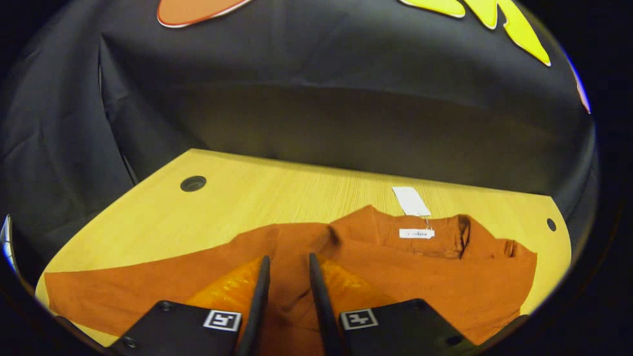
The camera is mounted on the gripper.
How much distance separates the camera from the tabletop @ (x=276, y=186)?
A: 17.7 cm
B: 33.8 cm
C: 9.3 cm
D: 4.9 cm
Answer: B
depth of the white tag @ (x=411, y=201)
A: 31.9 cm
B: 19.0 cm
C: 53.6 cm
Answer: A
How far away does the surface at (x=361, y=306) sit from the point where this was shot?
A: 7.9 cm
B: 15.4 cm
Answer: A
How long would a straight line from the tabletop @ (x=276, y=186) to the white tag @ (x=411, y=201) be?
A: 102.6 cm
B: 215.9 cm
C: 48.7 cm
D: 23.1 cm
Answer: D
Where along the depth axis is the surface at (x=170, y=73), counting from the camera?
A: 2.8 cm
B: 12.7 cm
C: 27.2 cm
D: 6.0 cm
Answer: C
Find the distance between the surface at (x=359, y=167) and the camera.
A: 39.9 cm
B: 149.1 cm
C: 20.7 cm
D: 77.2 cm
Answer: A
